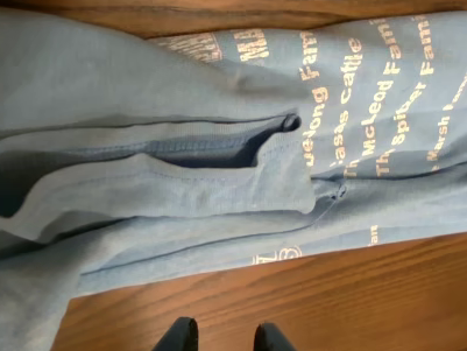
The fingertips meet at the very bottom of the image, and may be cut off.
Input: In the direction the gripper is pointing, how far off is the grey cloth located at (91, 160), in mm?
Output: Approximately 87 mm.
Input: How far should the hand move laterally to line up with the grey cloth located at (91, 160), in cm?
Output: Left 6.0 cm.
